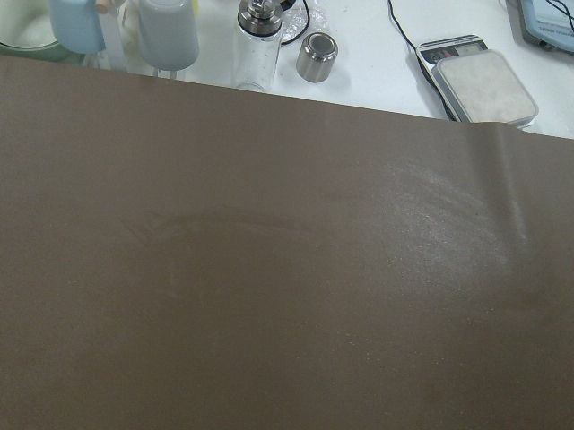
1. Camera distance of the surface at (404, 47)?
Roughly 74.7 centimetres
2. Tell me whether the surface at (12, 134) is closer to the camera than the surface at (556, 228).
Yes
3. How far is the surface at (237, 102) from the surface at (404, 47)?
Roughly 39.9 centimetres
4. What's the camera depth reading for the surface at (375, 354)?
Roughly 41.9 centimetres
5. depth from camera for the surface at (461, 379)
Roughly 42.6 centimetres
